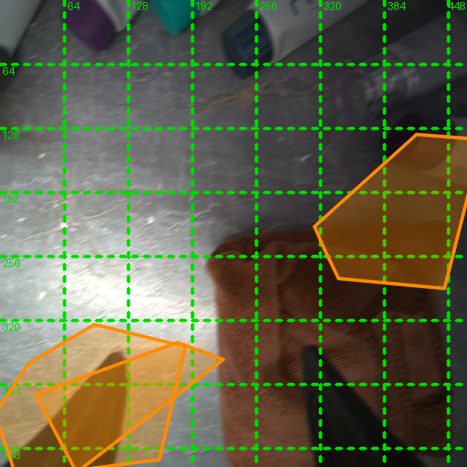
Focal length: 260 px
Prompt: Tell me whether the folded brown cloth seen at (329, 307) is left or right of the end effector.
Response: My answer: right.

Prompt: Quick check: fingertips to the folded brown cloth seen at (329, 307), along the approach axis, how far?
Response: About 47 mm, forward only.

